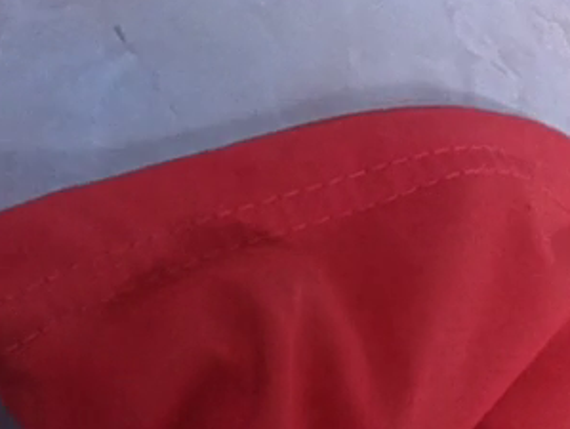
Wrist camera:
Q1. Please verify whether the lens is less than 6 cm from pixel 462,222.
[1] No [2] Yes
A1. 1

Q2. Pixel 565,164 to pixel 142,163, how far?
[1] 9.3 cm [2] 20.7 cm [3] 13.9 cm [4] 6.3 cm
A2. 1

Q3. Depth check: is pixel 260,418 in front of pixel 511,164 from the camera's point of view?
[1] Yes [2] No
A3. 1

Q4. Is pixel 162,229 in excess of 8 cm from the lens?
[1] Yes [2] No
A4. 1

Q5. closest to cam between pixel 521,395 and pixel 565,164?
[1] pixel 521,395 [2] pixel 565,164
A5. 1

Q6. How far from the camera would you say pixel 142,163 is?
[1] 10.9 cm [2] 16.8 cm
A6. 1

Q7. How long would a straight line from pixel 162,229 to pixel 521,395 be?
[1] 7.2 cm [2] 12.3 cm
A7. 1

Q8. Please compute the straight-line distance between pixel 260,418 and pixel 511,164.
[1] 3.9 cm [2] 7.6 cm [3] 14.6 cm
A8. 2

